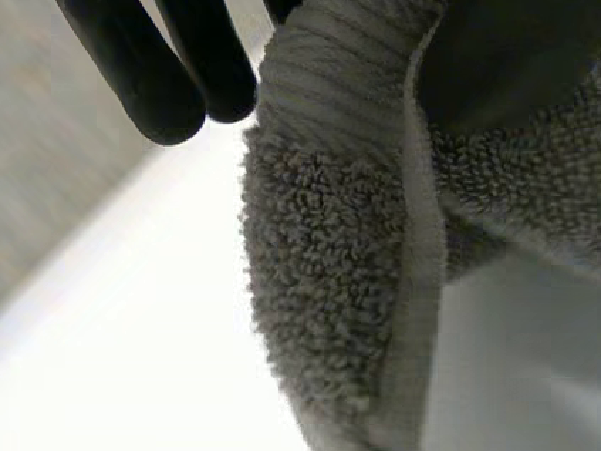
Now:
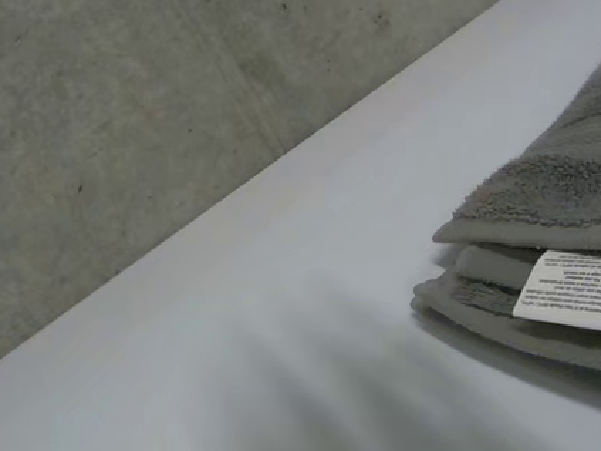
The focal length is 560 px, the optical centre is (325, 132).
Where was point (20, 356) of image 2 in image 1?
[119, 200]
